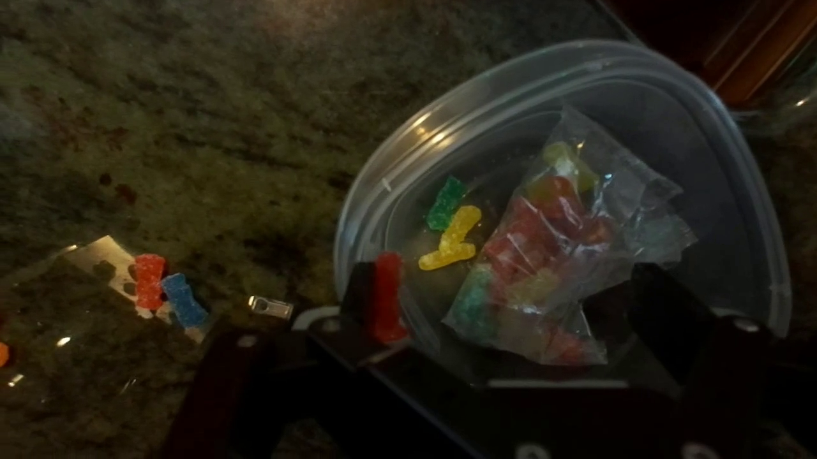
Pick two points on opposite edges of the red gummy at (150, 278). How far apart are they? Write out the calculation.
Real size ≈ 3.0 cm
Edge pixels: (150, 254), (150, 310)
Size in pixels = 310 - 254 = 56 px
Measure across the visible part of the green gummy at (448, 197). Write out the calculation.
Real size ≈ 2.8 cm
Edge pixels: (430, 229), (459, 181)
Size in pixels = √((459 - 430)² + (229 - 181)²) = 56 px
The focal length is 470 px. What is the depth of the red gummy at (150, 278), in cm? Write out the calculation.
Depth = focal length · real size / size in pixels = 470 · 3.0 / 56 = 25.2 cm
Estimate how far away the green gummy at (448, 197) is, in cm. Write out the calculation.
Depth = focal length · real size / size in pixels = 470 · 2.8 / 56 = 23.5 cm
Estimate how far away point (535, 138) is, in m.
0.228
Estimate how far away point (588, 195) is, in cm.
20.5
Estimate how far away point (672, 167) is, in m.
0.193
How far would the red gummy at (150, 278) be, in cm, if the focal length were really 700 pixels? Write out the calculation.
Depth = focal length · real size / size in pixels = 700 · 3.0 / 56 = 37.5 cm
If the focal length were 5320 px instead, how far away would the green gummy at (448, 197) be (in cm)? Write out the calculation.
Depth = focal length · real size / size in pixels = 5320 · 2.8 / 56 = 266.0 cm
